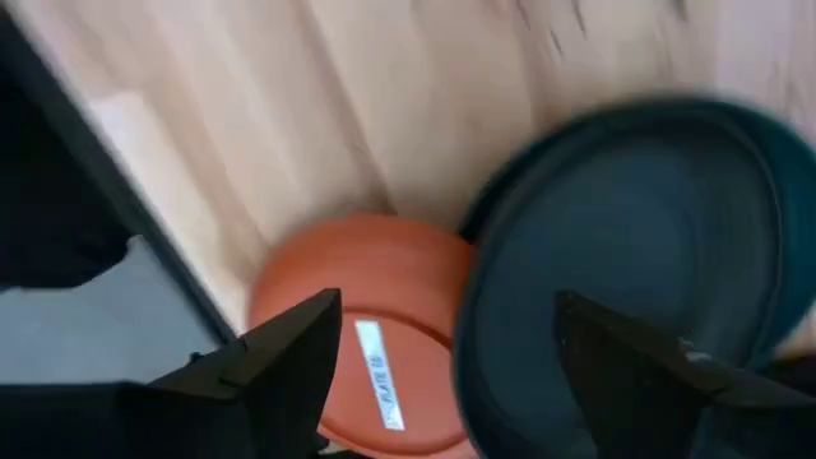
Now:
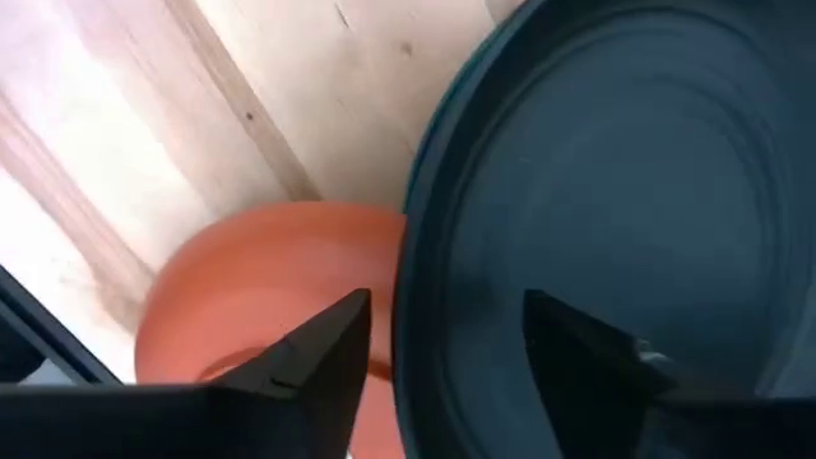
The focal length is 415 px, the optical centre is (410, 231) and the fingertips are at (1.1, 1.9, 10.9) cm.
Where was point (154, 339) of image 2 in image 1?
[268, 297]
